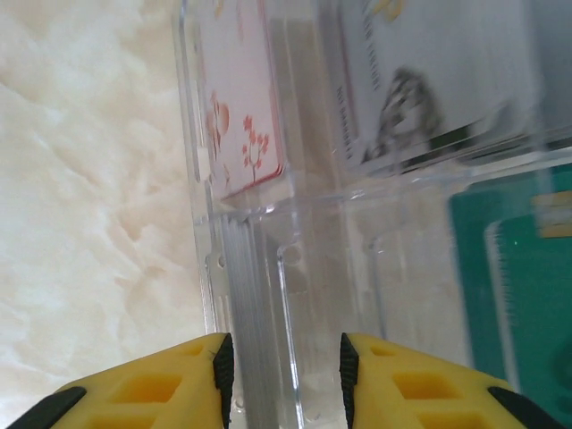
> Could you estimate how far the spot at pixel x=121, y=380 is from the camera?
Options: 0.067 metres | 0.047 metres
0.067 metres
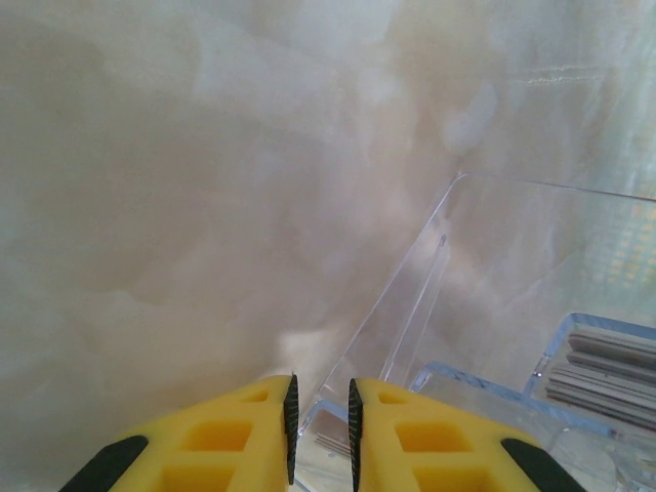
> Could you estimate how far the spot at pixel x=302, y=194 is from the camera?
Options: 0.257 metres | 0.153 metres | 0.054 metres | 0.091 metres
0.091 metres
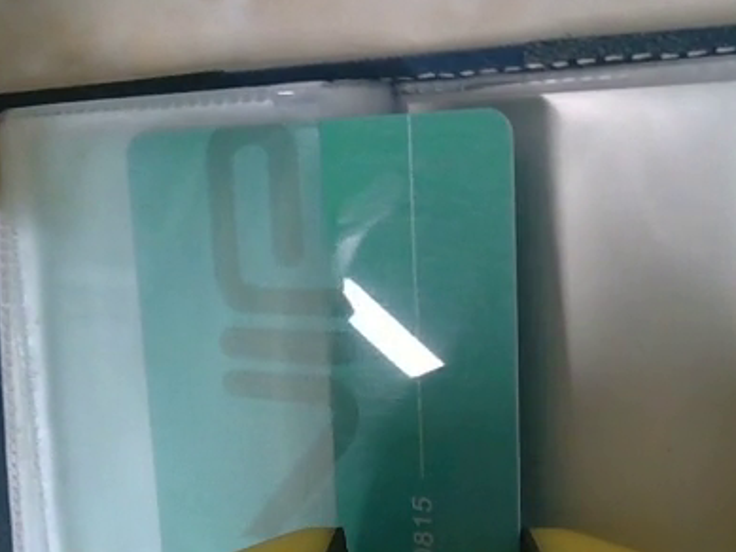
> Could you estimate how far the spot at pixel x=504, y=301 is from the camera?
Options: 0.026 metres | 0.014 metres | 0.086 metres | 0.047 metres
0.086 metres
